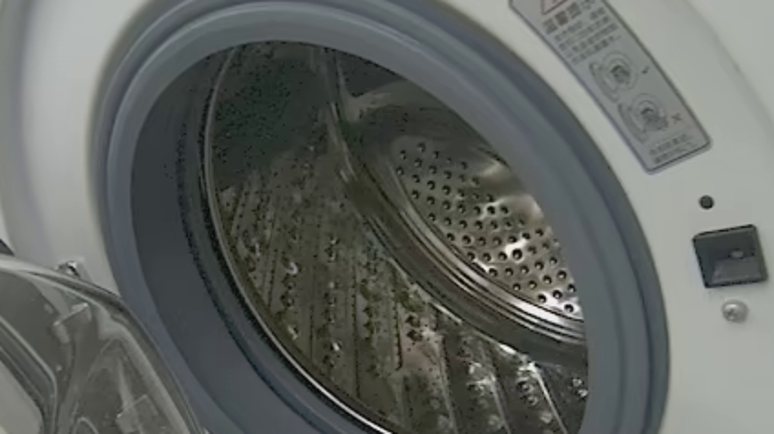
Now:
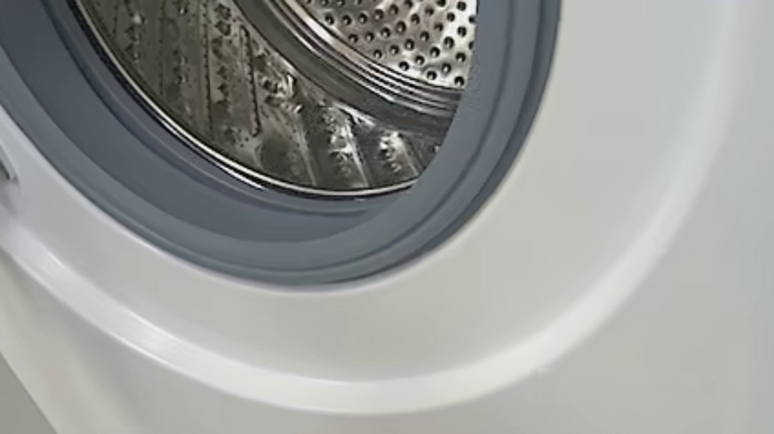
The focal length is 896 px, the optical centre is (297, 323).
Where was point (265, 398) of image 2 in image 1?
out of view
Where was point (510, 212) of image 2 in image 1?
out of view
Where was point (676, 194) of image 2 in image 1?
out of view
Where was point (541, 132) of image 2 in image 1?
out of view
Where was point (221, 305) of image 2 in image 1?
out of view
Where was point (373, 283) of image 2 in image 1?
out of view
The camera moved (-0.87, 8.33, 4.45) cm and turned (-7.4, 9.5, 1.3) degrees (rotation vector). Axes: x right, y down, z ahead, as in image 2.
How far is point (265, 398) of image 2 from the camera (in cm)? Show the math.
Same point in image 1: out of view, so can't triangulate
Depth by eye ≈ 52.5 cm
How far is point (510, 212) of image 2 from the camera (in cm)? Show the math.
Same point in image 1: out of view, so can't triangulate
Depth by eye ≈ 38.8 cm
